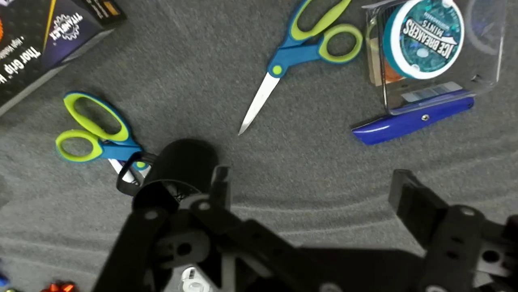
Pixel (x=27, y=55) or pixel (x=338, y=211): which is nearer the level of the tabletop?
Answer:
pixel (x=338, y=211)
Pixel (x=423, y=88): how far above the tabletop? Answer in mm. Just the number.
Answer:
42
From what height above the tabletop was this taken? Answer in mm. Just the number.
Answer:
346
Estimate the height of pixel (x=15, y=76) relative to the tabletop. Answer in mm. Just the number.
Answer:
56
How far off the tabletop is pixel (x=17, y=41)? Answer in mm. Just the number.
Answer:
57
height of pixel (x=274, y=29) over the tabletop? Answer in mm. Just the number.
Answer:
0
